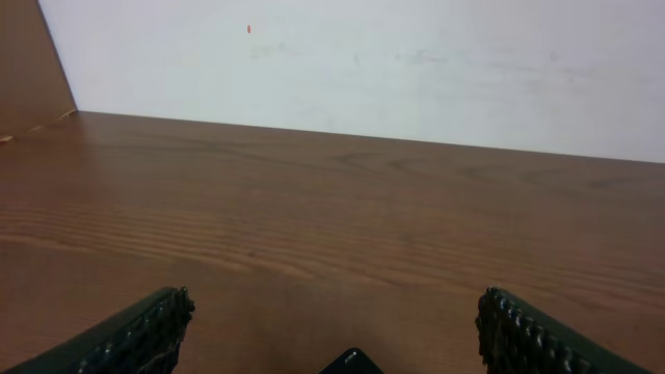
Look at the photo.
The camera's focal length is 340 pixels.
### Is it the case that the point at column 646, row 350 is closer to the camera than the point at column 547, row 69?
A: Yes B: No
A: Yes

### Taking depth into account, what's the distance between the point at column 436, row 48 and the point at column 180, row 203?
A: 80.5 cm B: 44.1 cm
B: 44.1 cm

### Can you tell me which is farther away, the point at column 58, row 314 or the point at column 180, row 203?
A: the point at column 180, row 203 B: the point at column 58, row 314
A: the point at column 180, row 203

